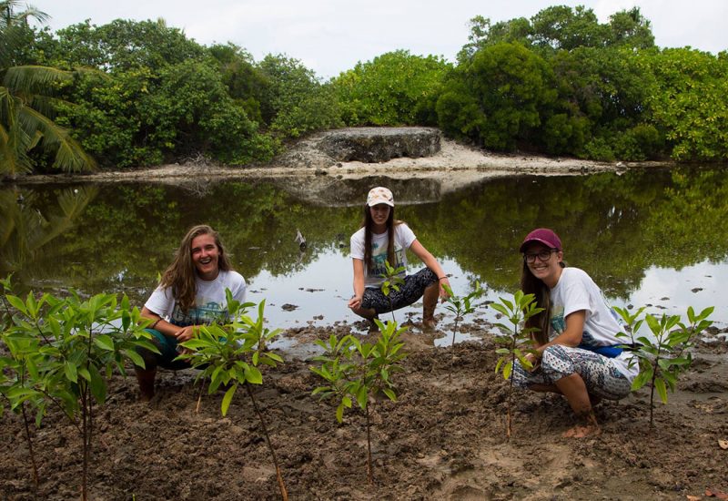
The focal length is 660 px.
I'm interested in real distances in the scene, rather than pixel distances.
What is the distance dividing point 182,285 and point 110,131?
23543 millimetres

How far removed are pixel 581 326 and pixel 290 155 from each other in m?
27.3

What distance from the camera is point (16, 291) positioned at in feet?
27.0

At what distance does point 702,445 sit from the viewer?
11.3ft

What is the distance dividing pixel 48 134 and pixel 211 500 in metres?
22.5

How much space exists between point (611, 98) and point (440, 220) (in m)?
24.7

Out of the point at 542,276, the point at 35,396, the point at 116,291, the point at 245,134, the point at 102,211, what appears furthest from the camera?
the point at 245,134

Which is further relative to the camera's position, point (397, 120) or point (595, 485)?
point (397, 120)

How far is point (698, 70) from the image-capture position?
35156 mm

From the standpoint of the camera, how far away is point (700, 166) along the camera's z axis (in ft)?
103

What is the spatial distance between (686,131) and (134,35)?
26509 millimetres

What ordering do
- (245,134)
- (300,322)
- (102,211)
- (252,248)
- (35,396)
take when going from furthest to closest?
(245,134), (102,211), (252,248), (300,322), (35,396)

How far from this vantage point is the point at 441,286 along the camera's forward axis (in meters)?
5.68

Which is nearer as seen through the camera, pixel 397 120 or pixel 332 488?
pixel 332 488

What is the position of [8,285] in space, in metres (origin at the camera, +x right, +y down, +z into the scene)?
(-2.30, 0.23, 4.29)

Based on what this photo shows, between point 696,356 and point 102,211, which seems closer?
point 696,356

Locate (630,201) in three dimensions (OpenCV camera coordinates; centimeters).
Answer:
(666, -122, 1656)

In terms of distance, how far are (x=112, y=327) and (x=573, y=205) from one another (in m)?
14.3

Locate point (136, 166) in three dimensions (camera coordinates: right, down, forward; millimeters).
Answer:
(-9614, -3550, 27938)

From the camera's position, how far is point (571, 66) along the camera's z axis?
109 ft

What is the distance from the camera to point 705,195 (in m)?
17.5

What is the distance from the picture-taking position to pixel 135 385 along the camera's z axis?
16.2 feet

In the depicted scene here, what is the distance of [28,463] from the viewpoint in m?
3.69
